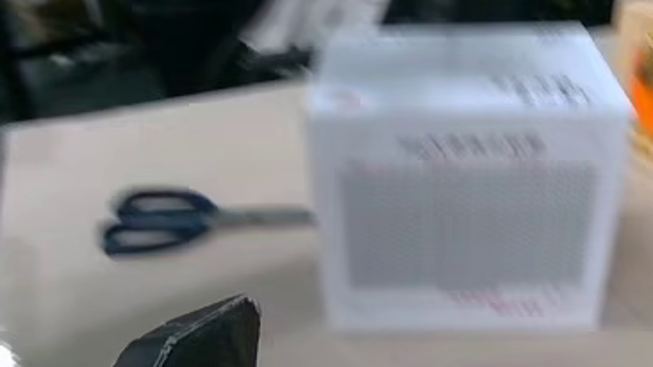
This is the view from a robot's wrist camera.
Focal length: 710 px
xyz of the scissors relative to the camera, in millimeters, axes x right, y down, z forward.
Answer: (-177, -17, 493)
